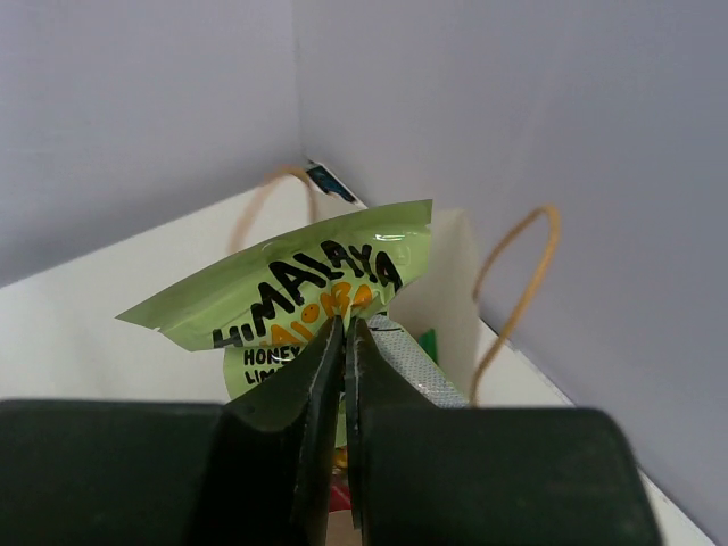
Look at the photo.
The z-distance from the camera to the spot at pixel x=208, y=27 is 55.3 cm.
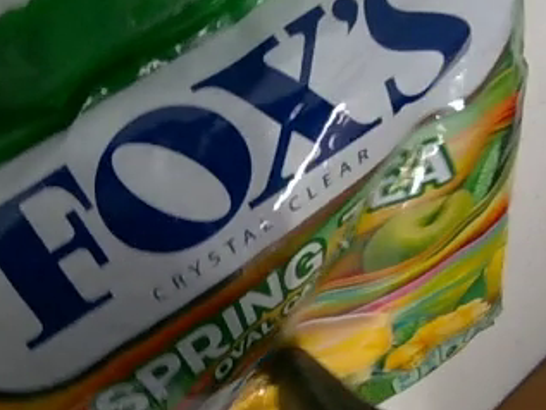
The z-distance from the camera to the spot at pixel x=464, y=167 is 13.0 cm.
